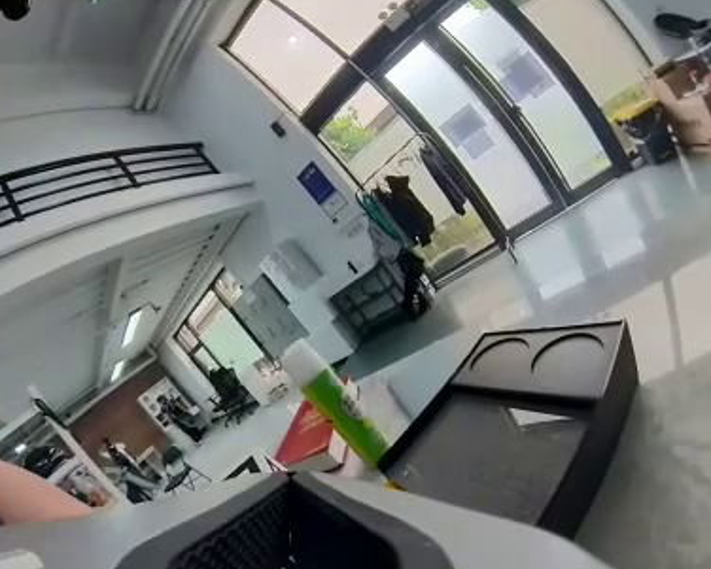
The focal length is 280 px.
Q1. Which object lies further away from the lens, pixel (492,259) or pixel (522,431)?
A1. pixel (492,259)

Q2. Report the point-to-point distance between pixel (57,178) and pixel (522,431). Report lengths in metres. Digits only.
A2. 3.66

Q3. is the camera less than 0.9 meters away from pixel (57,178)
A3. No.

